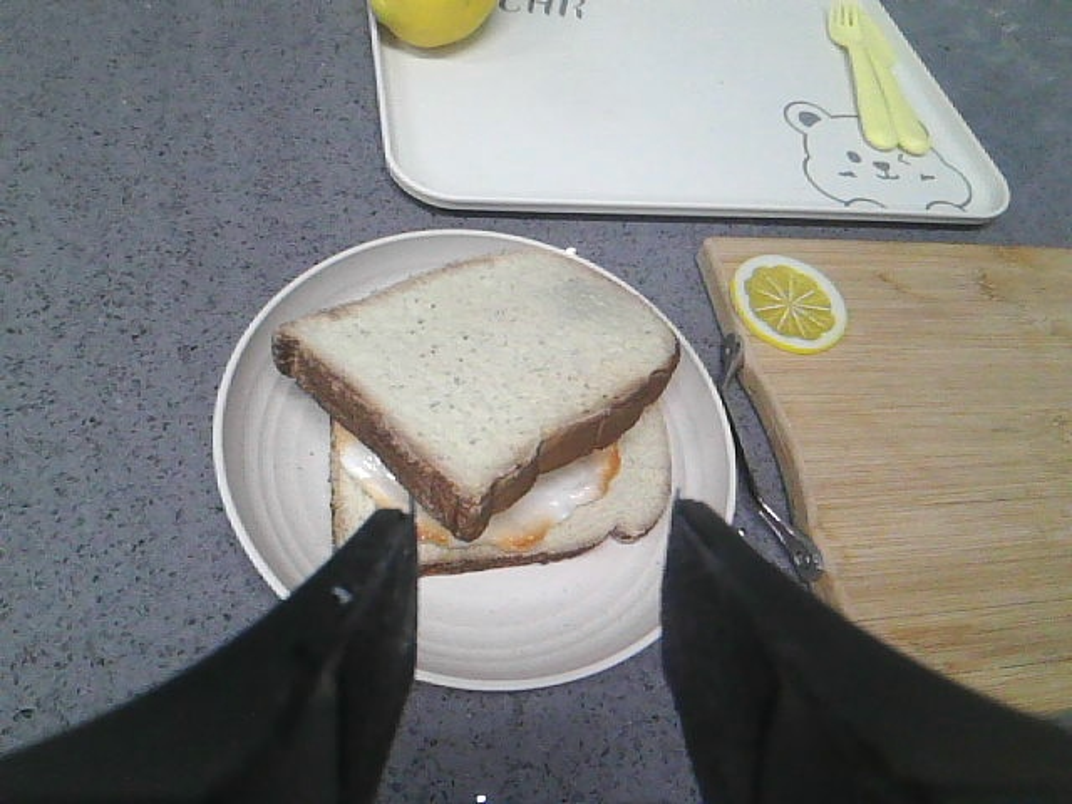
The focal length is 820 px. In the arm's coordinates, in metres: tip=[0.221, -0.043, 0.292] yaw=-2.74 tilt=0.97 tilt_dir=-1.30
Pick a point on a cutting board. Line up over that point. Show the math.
Cutting board: pixel (922, 436)
Where the gripper would land: (398, 786)
Error right in the picture ≈ 0.217 m
Error up in the picture ≈ 0.150 m
Picture right, in the arm's axes = (cos(yaw), sin(yaw)) = (cos(-2.74), sin(-2.74)) = (-0.920, -0.391)
Picture up, in the arm's axes = (-sin(yaw), cos(yaw)) = (0.391, -0.920)
Move = error right × picture right + error up × picture up = 0.217 × (-0.920, -0.391) + 0.150 × (0.391, -0.920) = (-0.141, -0.223) m
New position = tip + move = (0.221, -0.043) + (-0.141, -0.223) = (0.080, -0.266) m
Distance to move = √((-0.141)² + (-0.223)²) = 0.264 m
Lined up already (within 0.02 m)? 0.264 ≥ 0.02, so no
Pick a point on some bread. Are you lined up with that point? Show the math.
Bread: pixel (481, 372)
Where the gripper would land: (398, 786)
Error right in the picture ≈ 0.010 m
Error up in the picture ≈ 0.128 m
Picture right, in the arm's axes = (cos(yaw), sin(yaw)) = (cos(-2.74), sin(-2.74)) = (-0.920, -0.391)
Picture up, in the arm's axes = (-sin(yaw), cos(yaw)) = (0.391, -0.920)
Move = error right × picture right + error up × picture up = 0.010 × (-0.920, -0.391) + 0.128 × (0.391, -0.920) = (0.041, -0.122) m
New position = tip + move = (0.221, -0.043) + (0.041, -0.122) = (0.262, -0.165) m
Distance to move = √(0.041² + (-0.122)²) = 0.129 m
Lined up (within 0.02 m)? 0.129 ≥ 0.02, so no
